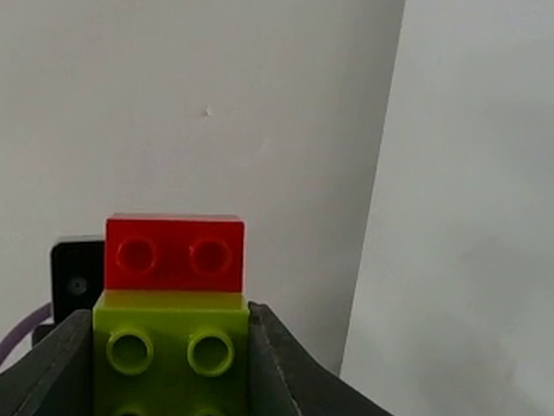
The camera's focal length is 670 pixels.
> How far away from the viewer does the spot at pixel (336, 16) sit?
69.4 centimetres
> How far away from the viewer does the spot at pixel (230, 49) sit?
67.9 centimetres
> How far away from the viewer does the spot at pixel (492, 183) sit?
43.9 centimetres
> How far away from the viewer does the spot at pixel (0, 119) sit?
64.2 centimetres
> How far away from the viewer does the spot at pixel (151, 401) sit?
12.9 centimetres
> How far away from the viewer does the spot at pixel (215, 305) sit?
13.3 centimetres
